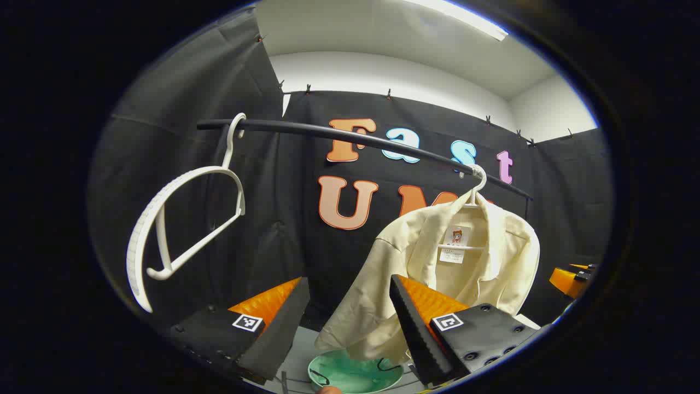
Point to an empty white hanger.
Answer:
(180, 219)

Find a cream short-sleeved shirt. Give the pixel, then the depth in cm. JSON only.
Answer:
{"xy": [454, 262], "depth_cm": 30.3}

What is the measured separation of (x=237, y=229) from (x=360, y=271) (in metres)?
0.657

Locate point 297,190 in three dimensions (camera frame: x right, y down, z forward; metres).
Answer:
(-0.338, -0.066, 1.107)

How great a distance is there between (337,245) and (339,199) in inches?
12.49

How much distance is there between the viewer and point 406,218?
1.221 ft

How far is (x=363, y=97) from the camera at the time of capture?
1110 mm

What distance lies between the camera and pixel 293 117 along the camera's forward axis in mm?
1157

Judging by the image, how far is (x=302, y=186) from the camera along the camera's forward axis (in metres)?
1.109

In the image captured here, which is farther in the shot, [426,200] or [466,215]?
[426,200]

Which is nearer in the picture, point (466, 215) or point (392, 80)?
point (466, 215)

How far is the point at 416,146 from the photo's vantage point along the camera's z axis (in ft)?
3.301

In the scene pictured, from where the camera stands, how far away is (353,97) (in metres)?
1.120

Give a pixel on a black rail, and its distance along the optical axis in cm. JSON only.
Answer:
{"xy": [356, 139], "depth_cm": 25.7}

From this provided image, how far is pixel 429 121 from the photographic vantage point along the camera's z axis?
1.015 m

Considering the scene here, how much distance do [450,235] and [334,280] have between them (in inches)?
36.51

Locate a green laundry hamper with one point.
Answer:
(356, 375)

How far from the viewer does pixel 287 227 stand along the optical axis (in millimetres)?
1049

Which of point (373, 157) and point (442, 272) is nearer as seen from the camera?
point (442, 272)

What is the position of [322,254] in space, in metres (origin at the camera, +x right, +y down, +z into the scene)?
(-0.172, 0.396, 1.049)

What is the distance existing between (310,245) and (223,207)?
2.026ft
